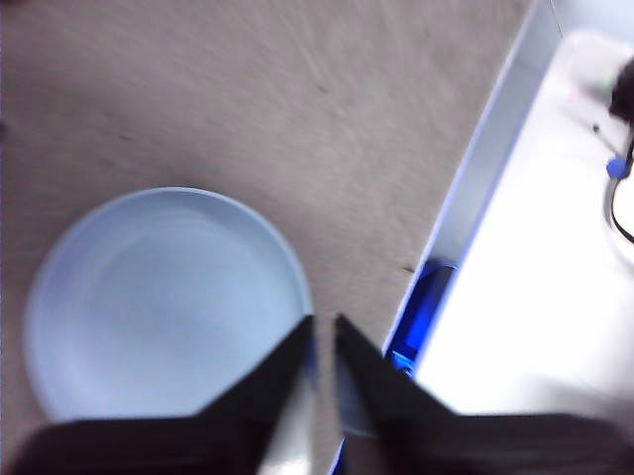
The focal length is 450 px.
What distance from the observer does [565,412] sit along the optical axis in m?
0.327

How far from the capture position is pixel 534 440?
2.07 inches

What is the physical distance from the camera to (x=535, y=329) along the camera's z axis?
33.7 centimetres

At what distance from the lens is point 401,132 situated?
14.42 inches

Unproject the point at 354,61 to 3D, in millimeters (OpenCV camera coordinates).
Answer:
(25, -148, 376)

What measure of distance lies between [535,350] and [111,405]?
310 millimetres

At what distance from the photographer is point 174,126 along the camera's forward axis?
14.50 inches

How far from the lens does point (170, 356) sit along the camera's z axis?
1.081ft

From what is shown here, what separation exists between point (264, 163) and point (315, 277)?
0.331 feet

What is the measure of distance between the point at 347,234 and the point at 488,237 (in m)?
0.110

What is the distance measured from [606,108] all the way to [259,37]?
0.292m

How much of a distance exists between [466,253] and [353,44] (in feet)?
0.648

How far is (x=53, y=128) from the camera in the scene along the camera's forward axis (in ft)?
1.211

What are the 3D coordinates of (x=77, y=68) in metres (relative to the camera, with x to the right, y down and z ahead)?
(-0.206, -0.142, 0.377)

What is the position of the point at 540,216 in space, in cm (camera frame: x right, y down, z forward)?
(16.8, -1.7, 35.2)

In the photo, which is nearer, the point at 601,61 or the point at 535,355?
the point at 535,355

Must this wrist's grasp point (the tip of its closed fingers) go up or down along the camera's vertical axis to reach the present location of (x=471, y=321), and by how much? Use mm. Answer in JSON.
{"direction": "down", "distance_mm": 33}

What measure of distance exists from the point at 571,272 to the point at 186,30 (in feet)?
1.201

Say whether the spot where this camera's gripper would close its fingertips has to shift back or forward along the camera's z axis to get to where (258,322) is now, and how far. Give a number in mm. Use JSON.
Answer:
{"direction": "forward", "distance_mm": 211}

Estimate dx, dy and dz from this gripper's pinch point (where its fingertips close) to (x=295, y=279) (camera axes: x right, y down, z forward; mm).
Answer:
(-22, 1, 207)

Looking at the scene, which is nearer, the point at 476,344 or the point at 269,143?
the point at 476,344

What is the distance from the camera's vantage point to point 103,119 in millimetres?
370

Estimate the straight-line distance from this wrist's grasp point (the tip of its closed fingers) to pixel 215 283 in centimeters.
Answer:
23.1

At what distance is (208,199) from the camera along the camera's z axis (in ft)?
1.099
